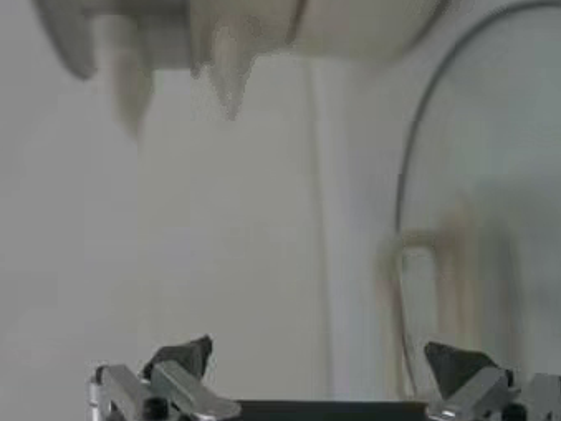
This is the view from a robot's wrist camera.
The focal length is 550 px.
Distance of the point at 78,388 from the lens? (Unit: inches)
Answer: 24.5
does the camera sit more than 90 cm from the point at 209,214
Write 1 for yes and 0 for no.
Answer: 0
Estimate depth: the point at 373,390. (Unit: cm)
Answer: 51.7
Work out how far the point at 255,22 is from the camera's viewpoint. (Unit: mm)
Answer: 292
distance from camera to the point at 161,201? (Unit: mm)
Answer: 639
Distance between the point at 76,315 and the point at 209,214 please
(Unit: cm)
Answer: 18.8
